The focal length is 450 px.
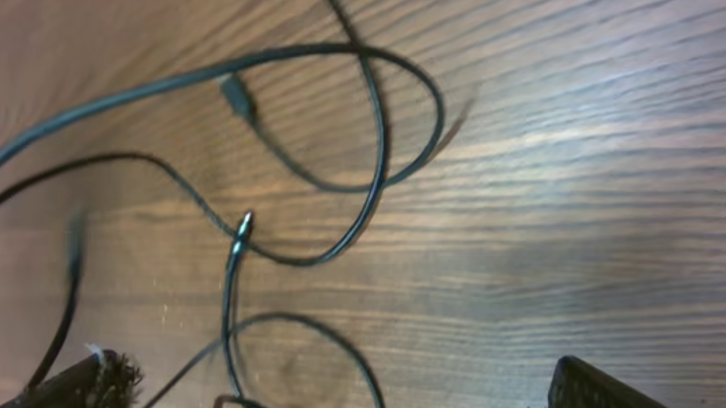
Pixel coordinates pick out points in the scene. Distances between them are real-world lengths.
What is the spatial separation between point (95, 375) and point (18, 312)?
48.8 cm

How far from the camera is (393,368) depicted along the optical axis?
0.850 ft

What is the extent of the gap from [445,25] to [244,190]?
0.163 metres

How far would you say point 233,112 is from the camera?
299mm

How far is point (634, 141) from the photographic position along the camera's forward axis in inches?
7.88

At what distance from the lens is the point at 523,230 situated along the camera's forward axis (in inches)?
8.77

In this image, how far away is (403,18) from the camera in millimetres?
243

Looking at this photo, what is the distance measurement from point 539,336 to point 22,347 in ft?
1.649

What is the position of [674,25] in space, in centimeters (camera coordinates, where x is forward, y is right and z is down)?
(19.2, 13.1, -7.5)

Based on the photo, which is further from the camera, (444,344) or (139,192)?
(139,192)

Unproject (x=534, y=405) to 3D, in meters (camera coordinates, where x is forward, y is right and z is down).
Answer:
(0.226, 0.087, 0.103)

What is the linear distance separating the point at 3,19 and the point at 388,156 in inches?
16.71

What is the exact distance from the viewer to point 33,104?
1.327 ft

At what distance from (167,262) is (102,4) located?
0.215m

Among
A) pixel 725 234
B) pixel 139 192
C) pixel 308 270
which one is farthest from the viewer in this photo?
pixel 139 192

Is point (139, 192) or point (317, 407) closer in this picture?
point (317, 407)

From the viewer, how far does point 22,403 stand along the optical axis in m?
0.065

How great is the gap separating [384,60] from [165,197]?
0.198 m

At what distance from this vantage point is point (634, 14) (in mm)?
197

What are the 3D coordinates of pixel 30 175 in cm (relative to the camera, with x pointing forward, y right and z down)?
(41.5, -32.0, -2.7)

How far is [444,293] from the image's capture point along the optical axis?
24.2cm

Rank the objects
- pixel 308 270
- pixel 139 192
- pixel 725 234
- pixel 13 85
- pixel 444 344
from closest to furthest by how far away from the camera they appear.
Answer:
pixel 725 234 < pixel 444 344 < pixel 308 270 < pixel 139 192 < pixel 13 85

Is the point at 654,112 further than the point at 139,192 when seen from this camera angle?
No
